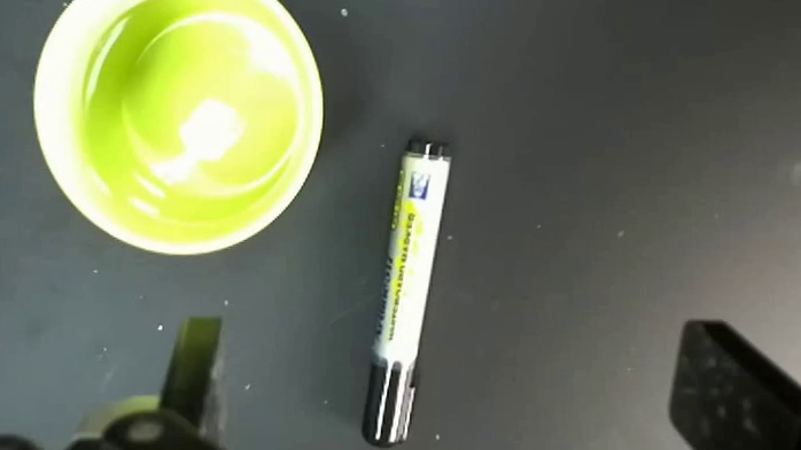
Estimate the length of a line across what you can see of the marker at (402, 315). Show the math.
Actual size ≈ 12.7 cm
Endpoints: (382, 445), (429, 141)
Apparent size = √((429 − 382)² + (445 − 141)²) = 308 px
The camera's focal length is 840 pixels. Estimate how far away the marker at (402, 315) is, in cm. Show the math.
Depth = focal length × actual size / apparent size = 840 × 12.7 / 308 = 34.6 cm
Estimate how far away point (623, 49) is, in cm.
33.4
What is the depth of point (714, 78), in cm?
33.4
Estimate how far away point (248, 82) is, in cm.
33.5
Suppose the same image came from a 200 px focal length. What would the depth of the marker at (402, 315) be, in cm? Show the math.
Depth = focal length × actual size / apparent size = 200 × 12.7 / 308 = 8.2 cm
